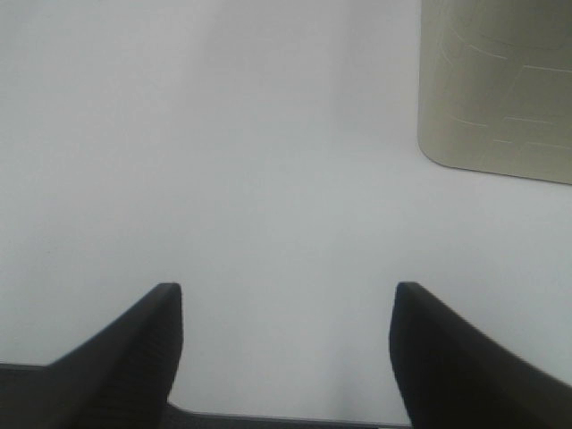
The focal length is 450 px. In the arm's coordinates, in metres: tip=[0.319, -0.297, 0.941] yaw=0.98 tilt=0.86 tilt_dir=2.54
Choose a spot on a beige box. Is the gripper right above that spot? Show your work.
Beige box: pixel (500, 80)
Going straight down, the gripper lands at: (273, 392)
Gap right in the image ≈ 0.158 m
Gap up in the image ≈ 0.196 m
Image right, in the arm's axes = (cos(yaw), sin(yaw)) = (cos(0.98), sin(0.98)) = (0.557, 0.830)
Image up, in the arm's axes = (-sin(yaw), cos(yaw)) = (-0.830, 0.557)
Move = gap right × image right + gap up × image up = 0.158 × (0.557, 0.830) + 0.196 × (-0.830, 0.557) = (-0.075, 0.240) m
New position = tip + move = (0.319, -0.297) + (-0.075, 0.240) = (0.244, -0.057) m
Distance to move = √((-0.075)² + 0.240²) = 0.251 m
Lined up (within 0.02 m)? 0.251 ≥ 0.02, so no
